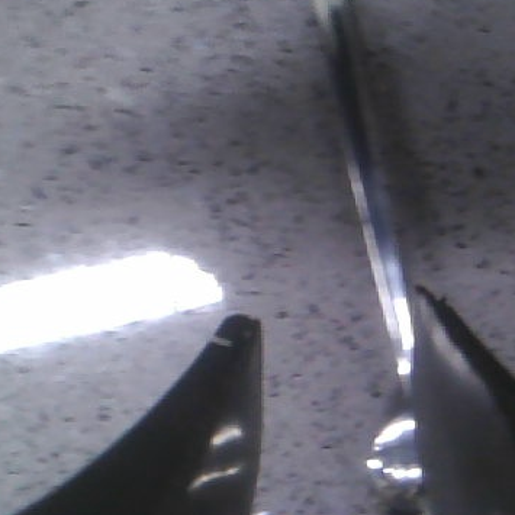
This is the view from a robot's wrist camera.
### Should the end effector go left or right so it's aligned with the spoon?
right

